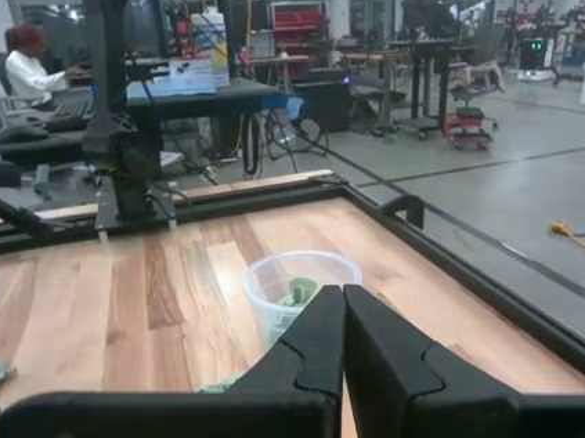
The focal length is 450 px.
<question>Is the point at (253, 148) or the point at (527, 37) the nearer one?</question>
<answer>the point at (253, 148)</answer>
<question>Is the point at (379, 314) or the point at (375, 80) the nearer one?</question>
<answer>the point at (379, 314)</answer>
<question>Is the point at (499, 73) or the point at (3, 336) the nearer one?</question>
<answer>the point at (3, 336)</answer>
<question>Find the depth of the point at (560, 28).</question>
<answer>5.00m</answer>
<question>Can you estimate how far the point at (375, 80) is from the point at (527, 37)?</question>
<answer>1.90m</answer>
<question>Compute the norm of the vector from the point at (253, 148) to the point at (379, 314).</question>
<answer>1.62m</answer>
